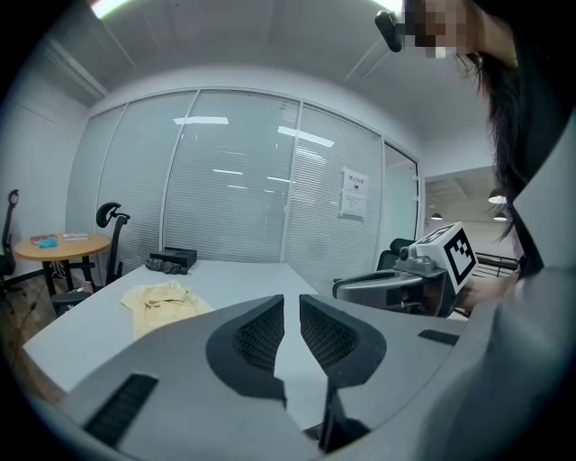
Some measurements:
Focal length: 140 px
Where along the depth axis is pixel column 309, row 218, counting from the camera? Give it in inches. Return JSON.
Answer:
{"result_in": 46.8}
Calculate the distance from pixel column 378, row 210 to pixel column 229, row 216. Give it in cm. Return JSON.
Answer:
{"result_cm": 152.6}
